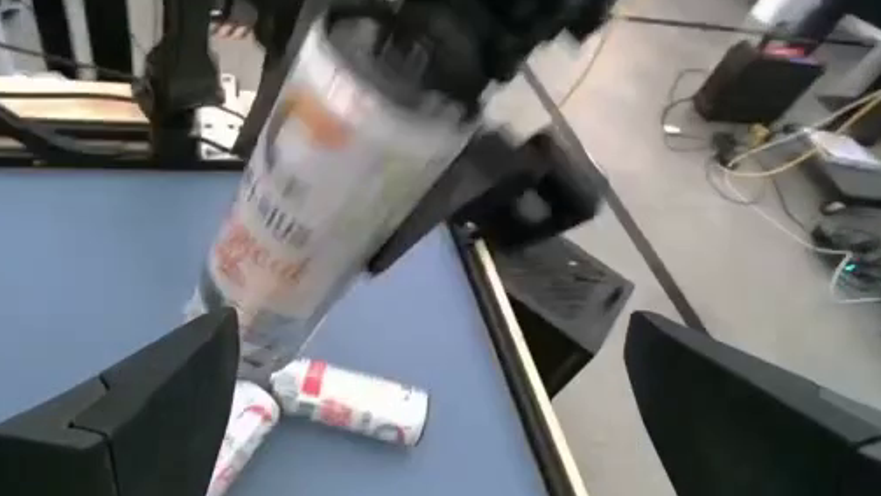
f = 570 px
**Question:** Left or right of the claw is the silver canned beverage at (x=361, y=139)?
**Answer:** left

**Question:** the depth at the silver canned beverage at (x=361, y=139)? In cm, please.
**Answer:** 19.7

**Question:** Up or down, in the image from the gripper's camera, to point the fingers at the silver canned beverage at (x=361, y=139)?
**Answer:** up

